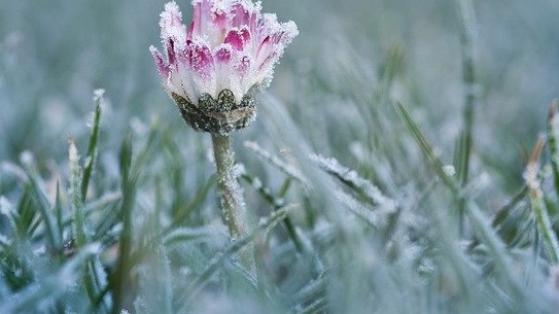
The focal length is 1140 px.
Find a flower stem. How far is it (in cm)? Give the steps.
Position in the image: (231, 196)
Edge pixels: (217, 133), (248, 270)
Size in pixels = sqrt((248 - 217)**2 + (270 - 133)**2) = 140 px
Actual size ~ 1.5 cm
Distance = focal length * actual size / size in pixels = 1140 * 1.5 / 140 = 12.2 cm
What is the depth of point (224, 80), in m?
0.118
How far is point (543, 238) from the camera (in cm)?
11.8
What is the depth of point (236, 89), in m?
0.118
